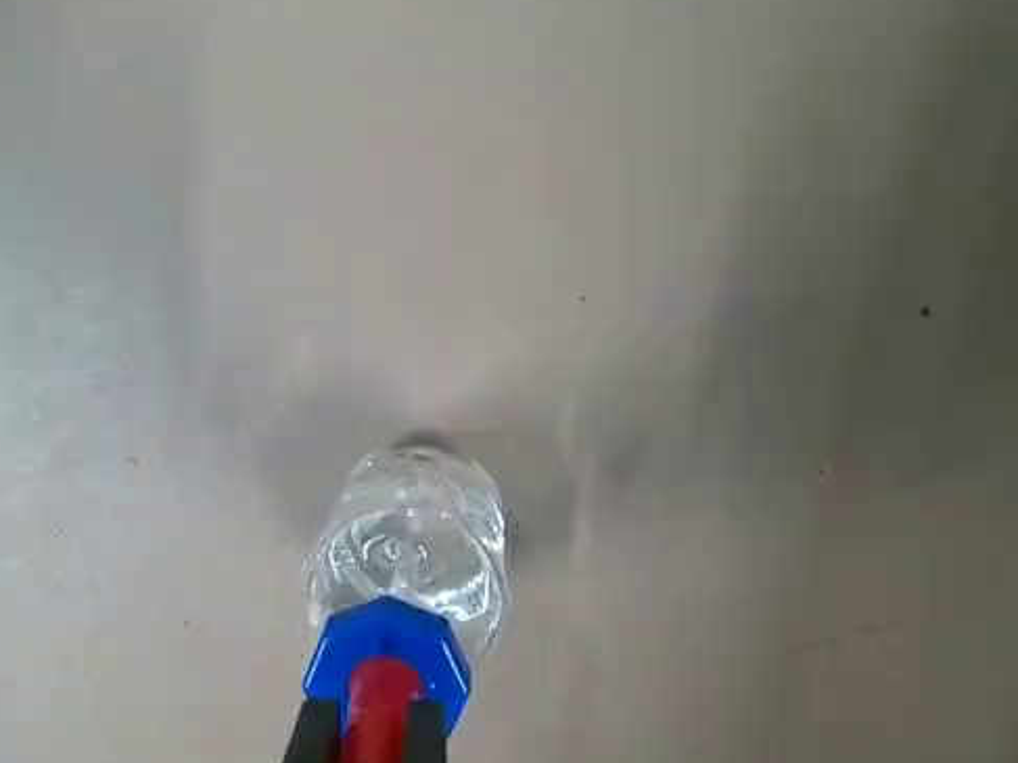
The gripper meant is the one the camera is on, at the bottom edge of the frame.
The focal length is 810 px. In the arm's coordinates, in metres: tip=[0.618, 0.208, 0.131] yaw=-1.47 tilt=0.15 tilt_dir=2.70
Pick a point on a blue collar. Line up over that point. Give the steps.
Blue collar: pixel (389, 640)
Going straight down, the gripper lands at: (376, 740)
Offset right in the picture ≈ 0.001 m
Offset up in the picture ≈ 0.011 m
Picture right, in the arm's axes = (cos(yaw), sin(yaw)) = (cos(-1.47), sin(-1.47)) = (0.101, -0.995)
Picture up, in the arm's axes = (-sin(yaw), cos(yaw)) = (0.995, 0.101)
Move = offset right · picture right + offset up · picture up = 0.001 · (0.101, -0.995) + 0.011 · (0.995, 0.101) = (0.011, 0.000) m
New position = tip + move = (0.618, 0.208) + (0.011, 0.000) = (0.629, 0.208) m
Length of the move = √(0.011² + 0.000²) = 0.011 m
Lined up before the move (within 0.02 m)? 0.011 < 0.02, so yes
